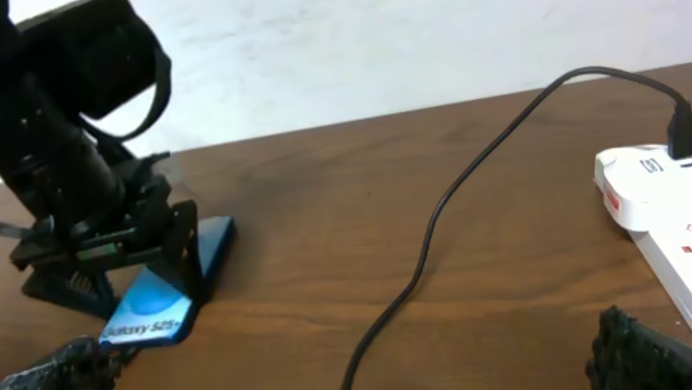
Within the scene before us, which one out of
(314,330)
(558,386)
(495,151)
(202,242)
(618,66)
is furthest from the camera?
(618,66)

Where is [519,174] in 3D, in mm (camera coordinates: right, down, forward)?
(151, -18, 427)

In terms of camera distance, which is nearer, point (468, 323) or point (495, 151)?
point (468, 323)

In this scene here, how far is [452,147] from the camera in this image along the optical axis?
1.636ft

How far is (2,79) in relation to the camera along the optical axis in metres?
0.256

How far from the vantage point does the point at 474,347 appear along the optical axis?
0.288 meters

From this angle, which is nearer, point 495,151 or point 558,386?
point 558,386

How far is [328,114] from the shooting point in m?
0.621

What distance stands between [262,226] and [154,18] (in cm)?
31.2

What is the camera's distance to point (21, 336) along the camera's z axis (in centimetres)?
40.4

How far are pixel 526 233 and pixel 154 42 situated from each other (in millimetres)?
296

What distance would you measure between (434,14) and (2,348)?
0.528 metres

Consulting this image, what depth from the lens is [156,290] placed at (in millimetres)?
380

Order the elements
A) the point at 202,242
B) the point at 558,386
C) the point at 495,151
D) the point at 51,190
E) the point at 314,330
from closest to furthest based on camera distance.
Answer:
the point at 558,386 → the point at 51,190 → the point at 314,330 → the point at 202,242 → the point at 495,151

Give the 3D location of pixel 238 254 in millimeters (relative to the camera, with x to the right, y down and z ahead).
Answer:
(-96, 53, 429)

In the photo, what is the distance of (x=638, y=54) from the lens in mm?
543

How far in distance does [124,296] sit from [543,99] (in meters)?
0.458

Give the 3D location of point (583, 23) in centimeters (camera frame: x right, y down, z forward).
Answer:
(25.9, -18.7, 53.0)

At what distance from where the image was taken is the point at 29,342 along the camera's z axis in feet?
1.290

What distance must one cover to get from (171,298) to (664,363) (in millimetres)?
355

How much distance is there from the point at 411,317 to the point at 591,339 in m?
0.105

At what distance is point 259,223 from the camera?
46.5 centimetres

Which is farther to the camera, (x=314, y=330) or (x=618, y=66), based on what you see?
(x=618, y=66)
